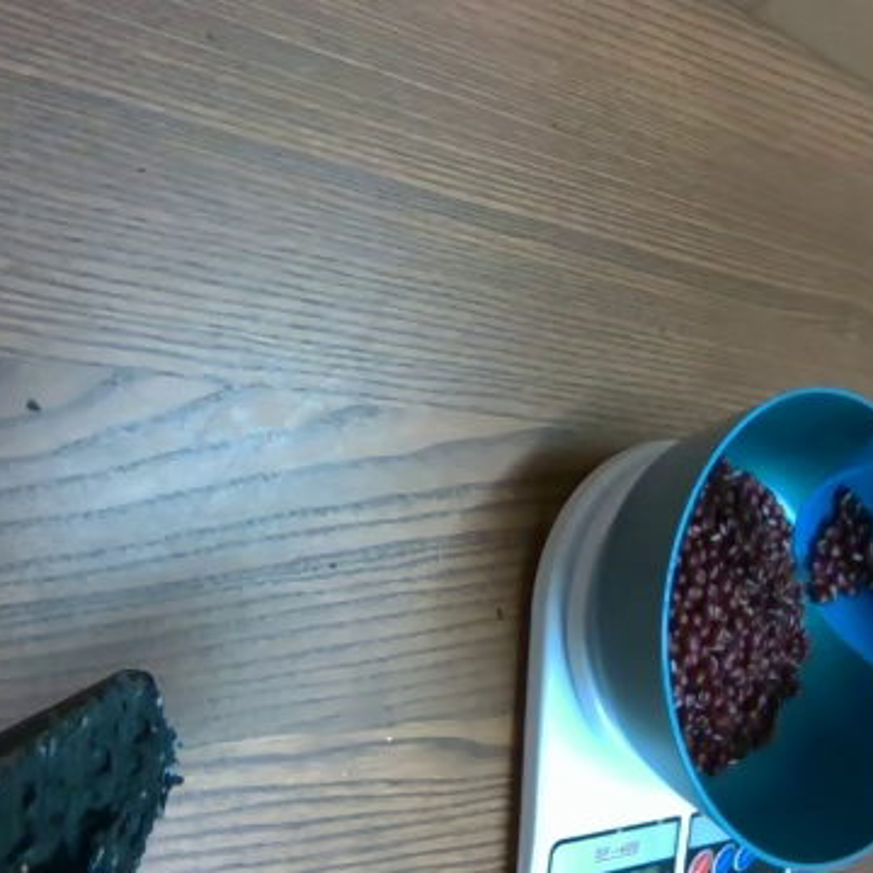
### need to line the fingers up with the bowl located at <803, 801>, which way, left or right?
right

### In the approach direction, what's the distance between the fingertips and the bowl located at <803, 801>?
about 141 millimeters

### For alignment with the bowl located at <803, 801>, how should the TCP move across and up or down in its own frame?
right: 97 millimeters / down: 189 millimeters

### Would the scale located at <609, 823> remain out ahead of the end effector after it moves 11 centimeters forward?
yes

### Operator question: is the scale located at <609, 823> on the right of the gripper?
yes

